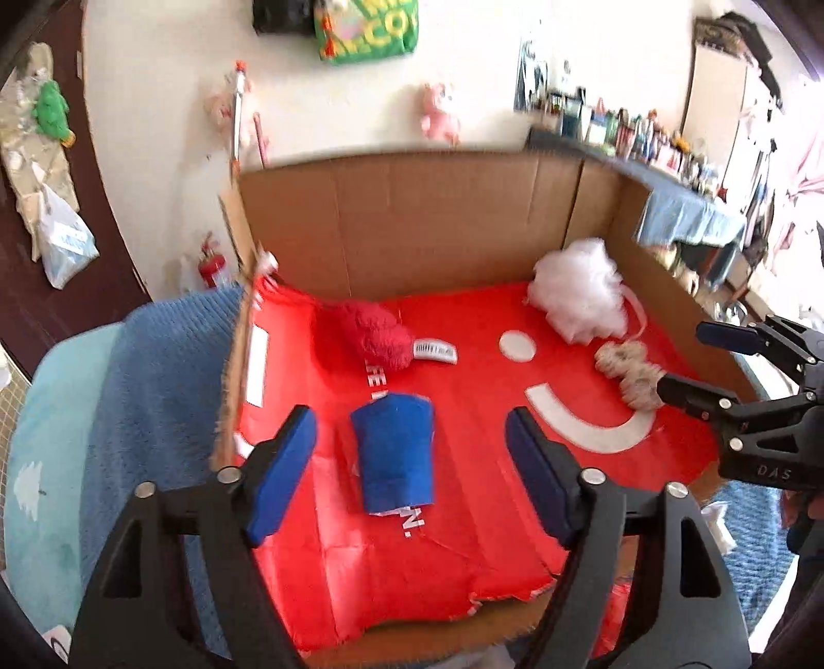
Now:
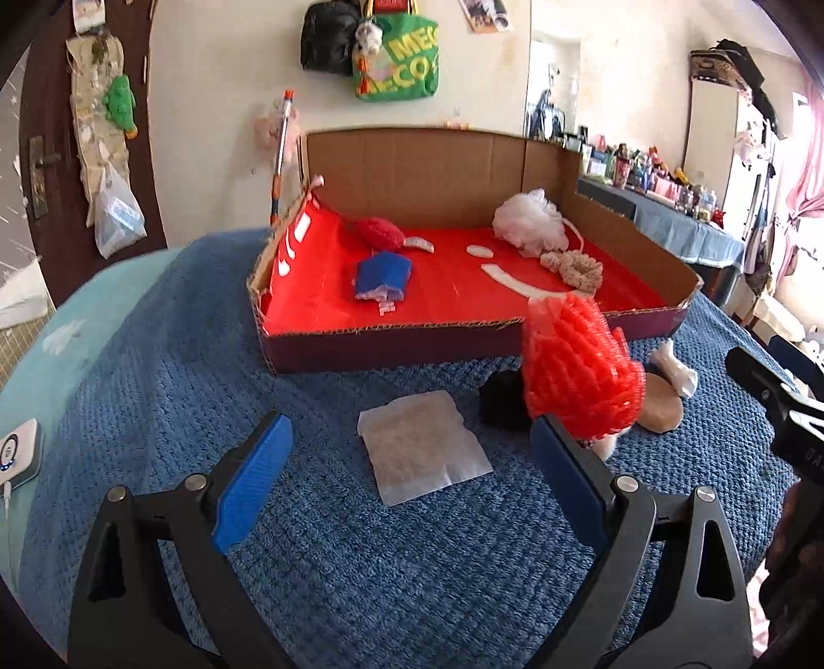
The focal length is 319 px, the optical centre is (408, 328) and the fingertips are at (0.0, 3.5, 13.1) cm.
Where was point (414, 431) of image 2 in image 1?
out of view
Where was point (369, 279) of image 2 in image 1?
[380, 469]
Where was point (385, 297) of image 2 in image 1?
[408, 509]
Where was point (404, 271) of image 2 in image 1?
[426, 435]
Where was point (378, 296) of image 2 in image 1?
[399, 510]
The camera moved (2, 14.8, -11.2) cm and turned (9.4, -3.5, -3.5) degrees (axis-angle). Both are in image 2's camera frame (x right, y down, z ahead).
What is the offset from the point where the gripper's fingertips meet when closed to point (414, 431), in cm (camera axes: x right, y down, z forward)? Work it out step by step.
In image 1: out of view, so can't triangulate
Depth by eye ≈ 16.0 cm
Right of the camera ≈ 0.3 cm
Down from the camera ≈ 5.4 cm
From the fingertips = (right, down, depth) − fingertips = (0.3, 5.4, 16.0) − (0.0, 3.5, 13.1) = (0.3, 1.9, 2.9) cm
Would the fingertips close on that exact spot? no
